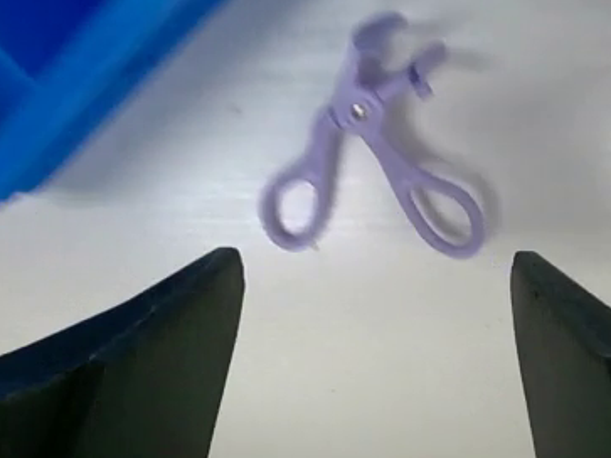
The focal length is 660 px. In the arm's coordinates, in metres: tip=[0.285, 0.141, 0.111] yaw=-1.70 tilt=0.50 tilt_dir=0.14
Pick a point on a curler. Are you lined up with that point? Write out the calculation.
Curler: at (372, 143)
Where the gripper would land: (425, 134)
Offset right in the image ≈ -0.018 m
Offset up in the image ≈ -0.002 m
Image right, in the arm's axes = (cos(yaw), sin(yaw)) = (cos(-1.70), sin(-1.70)) = (-0.129, -0.992)
Image up, in the arm's axes = (-sin(yaw), cos(yaw)) = (0.992, -0.129)
Move = offset right × image right + offset up × image up = -0.018 × (-0.129, -0.992) + (-0.002) × (0.992, -0.129) = (0.000, 0.018) m
New position = tip + move = (0.285, 0.141) + (0.000, 0.018) = (0.285, 0.159) m
Distance to move = √(0.000² + 0.018²) = 0.018 m
Lined up (within 0.02 m)? 0.018 < 0.02, so yes
